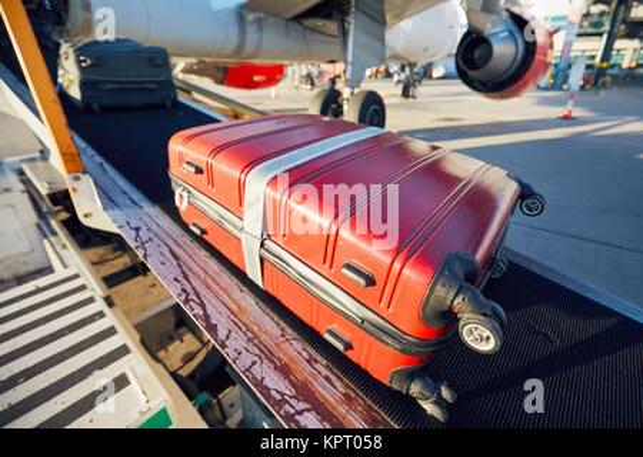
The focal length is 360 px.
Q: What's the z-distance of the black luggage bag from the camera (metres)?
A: Roughly 1.54 m
